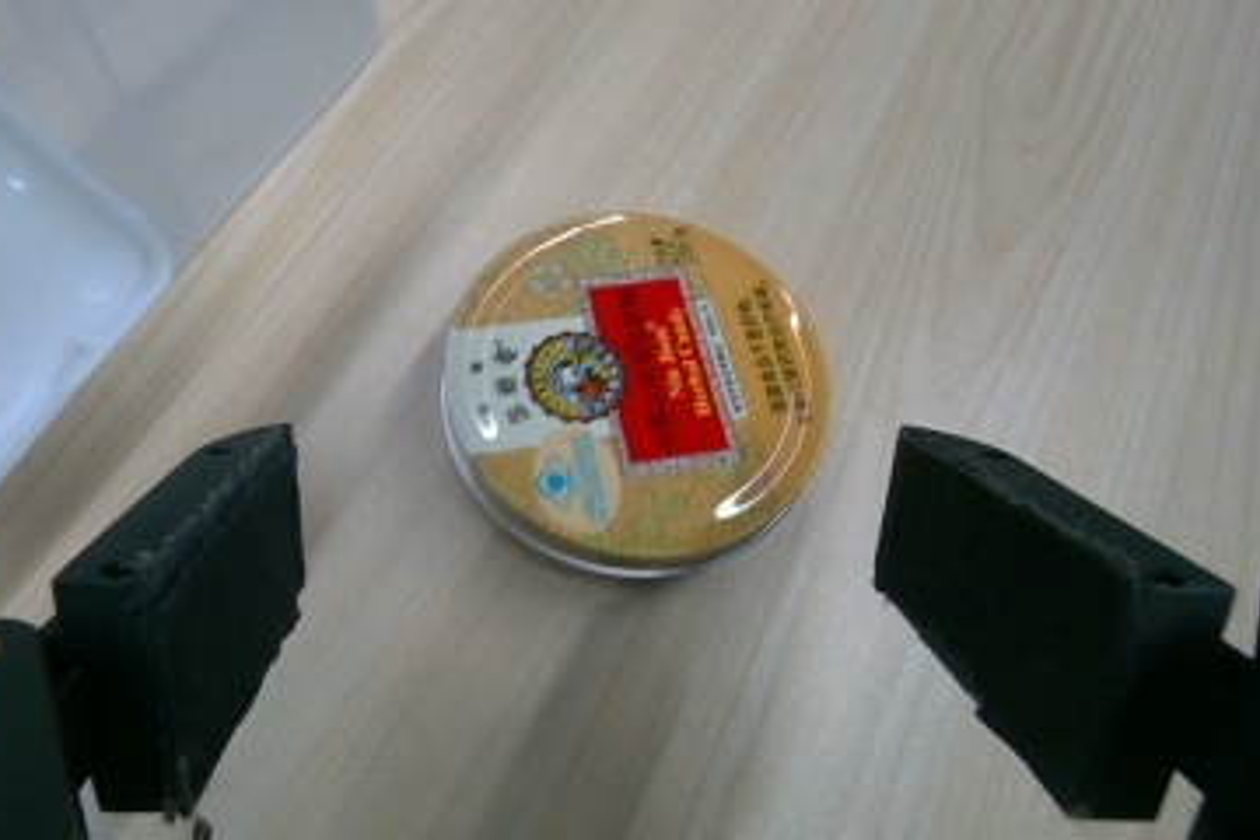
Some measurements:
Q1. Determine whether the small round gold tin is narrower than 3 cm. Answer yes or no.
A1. No

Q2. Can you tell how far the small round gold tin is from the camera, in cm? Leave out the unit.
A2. 13.6

